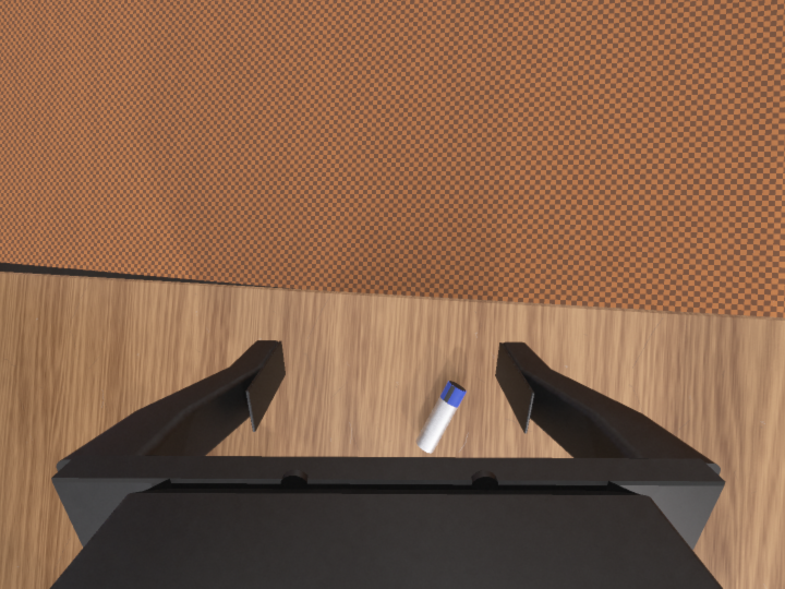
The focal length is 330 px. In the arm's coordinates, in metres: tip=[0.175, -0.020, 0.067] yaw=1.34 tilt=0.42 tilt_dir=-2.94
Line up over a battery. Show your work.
Battery: at (441, 417)
Spot straight below the gripper: (422, 329)
Offset right in the picture ≈ 0.014 m
Offset up in the picture ≈ -0.058 m
Picture right, in the arm's axes = (cos(yaw), sin(yaw)) = (cos(1.34), sin(1.34)) = (0.229, 0.973)
Picture up, in the arm's axes = (-sin(yaw), cos(yaw)) = (-0.973, 0.229)
Move = offset right * picture right + offset up * picture up = 0.014 * (0.229, 0.973) + (-0.058) * (-0.973, 0.229) = (0.060, 0.000) m
Goal = tip + move = (0.175, -0.020) + (0.060, 0.000) = (0.235, -0.020) m
Distance to move = sqrt(0.060^2 + 0.000^2) = 0.060 m
Lined up before moving (within 0.02 m)? 0.060 >= 0.02, so no
